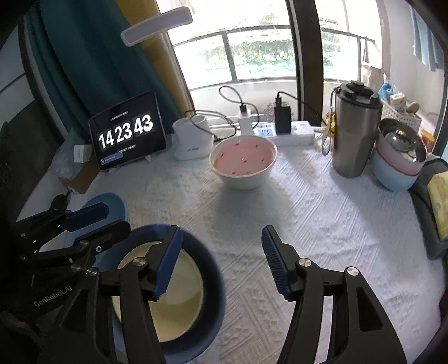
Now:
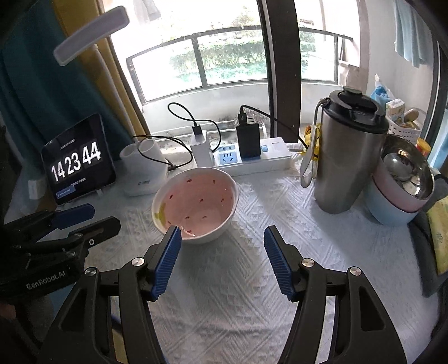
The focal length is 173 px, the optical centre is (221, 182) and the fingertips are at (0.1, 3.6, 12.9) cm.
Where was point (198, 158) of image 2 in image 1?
[242, 130]
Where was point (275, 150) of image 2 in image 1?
[302, 129]
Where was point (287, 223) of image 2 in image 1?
[311, 180]
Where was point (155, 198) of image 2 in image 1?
[210, 155]
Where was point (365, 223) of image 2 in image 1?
[373, 187]
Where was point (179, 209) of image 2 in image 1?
[228, 164]
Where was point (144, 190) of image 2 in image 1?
[193, 155]
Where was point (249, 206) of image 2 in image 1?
[283, 167]
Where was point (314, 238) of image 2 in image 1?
[332, 192]
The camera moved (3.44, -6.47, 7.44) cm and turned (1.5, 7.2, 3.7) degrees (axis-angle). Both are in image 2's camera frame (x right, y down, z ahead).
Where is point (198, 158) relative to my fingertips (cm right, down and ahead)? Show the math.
Same point in image 1: (242, 130)
Lens distortion: too large to triangulate
Depth ≈ 28.9 cm
Right of the camera = (x - centre x) * depth / focal length = (198 - 221) * 28.9 / 173 = -3.8 cm
Down from the camera = (y - centre y) * depth / focal length = (158 - 182) * 28.9 / 173 = -4.0 cm
From the fingertips = (right, down, depth) - fingertips = (-3.8, -4.0, 28.9) - (0.1, 3.6, 12.9) = (-3.9, -7.6, 16.0) cm
If I closed now, would that point be between the fingertips? no
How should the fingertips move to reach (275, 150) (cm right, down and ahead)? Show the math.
Same point in image 1: (302, 129)
Lens distortion: too large to triangulate
Depth ≈ 31.1 cm
Right of the camera ≈ 10.2 cm
Down from the camera ≈ -6.1 cm
From the fingertips = (right, down, depth) - fingertips = (10.2, -6.1, 31.1) - (0.1, 3.6, 12.9) = (10.1, -9.7, 18.2) cm
If I closed now, would that point be between the fingertips? no
